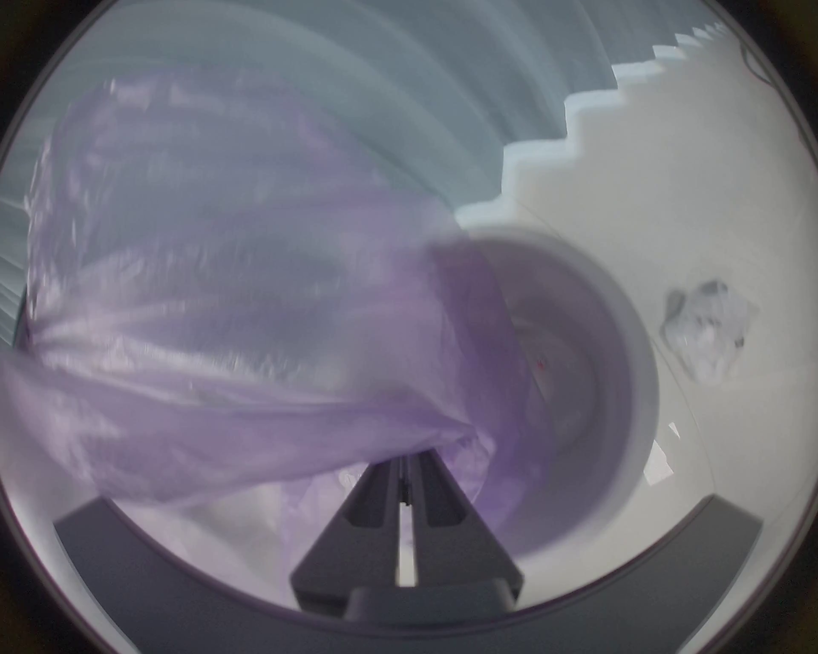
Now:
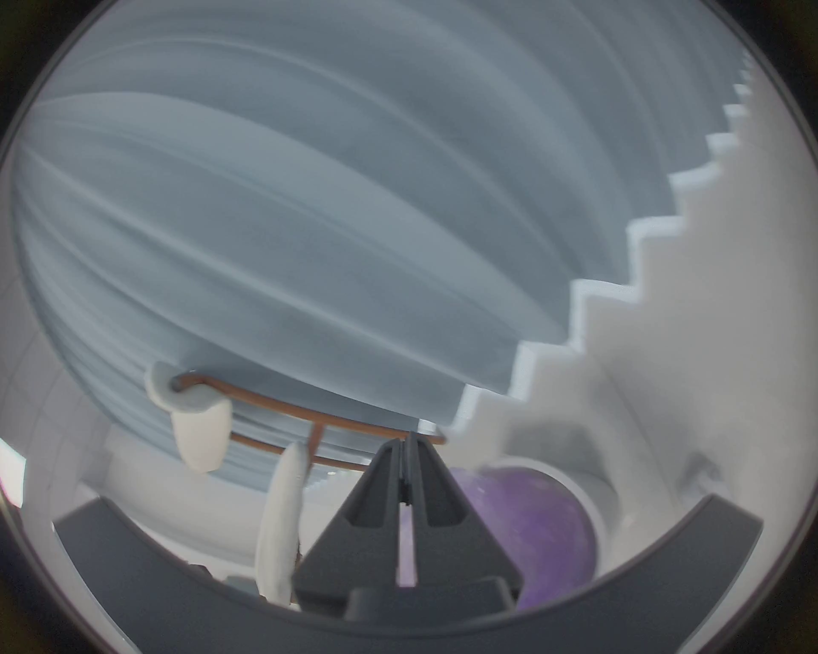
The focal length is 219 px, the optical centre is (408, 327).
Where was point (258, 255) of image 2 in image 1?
out of view
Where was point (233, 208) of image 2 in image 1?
out of view
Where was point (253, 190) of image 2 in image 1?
out of view
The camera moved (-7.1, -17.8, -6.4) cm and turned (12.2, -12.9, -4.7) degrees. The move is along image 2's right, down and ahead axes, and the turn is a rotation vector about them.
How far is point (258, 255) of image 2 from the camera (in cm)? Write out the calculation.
Same point in image 1: out of view, so can't triangulate
Depth by eye ≈ 26.5 cm
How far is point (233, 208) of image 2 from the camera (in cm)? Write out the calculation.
Same point in image 1: out of view, so can't triangulate
Depth by eye ≈ 24.1 cm
